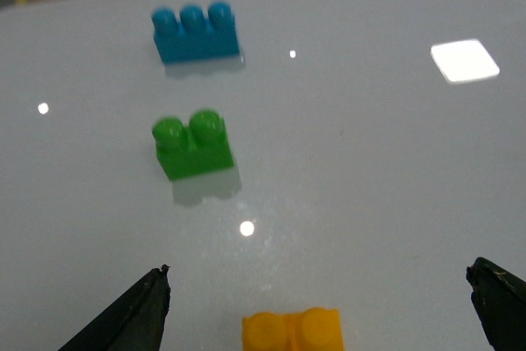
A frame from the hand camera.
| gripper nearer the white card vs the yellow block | yellow block |
